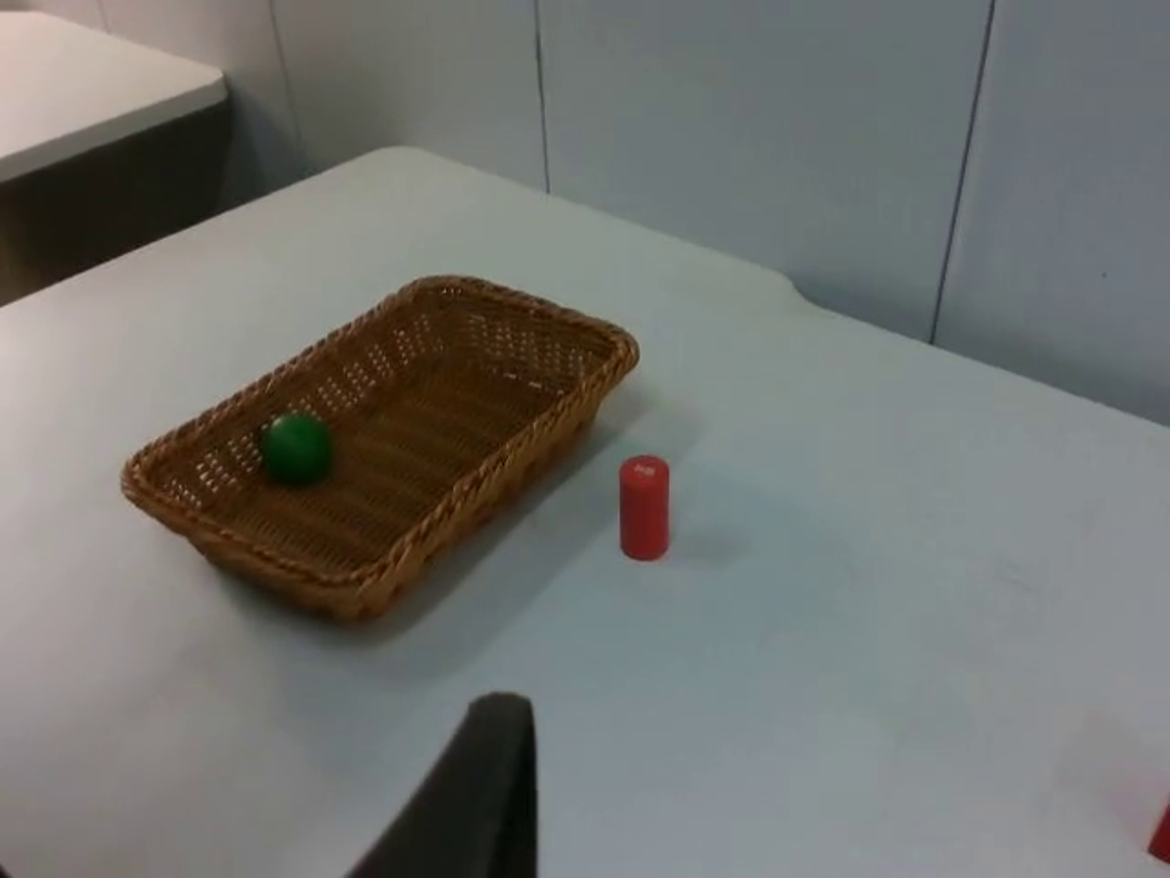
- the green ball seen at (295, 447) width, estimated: 4.2cm
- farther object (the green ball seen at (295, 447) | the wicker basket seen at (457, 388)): The wicker basket
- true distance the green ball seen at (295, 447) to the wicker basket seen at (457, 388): 15.1cm
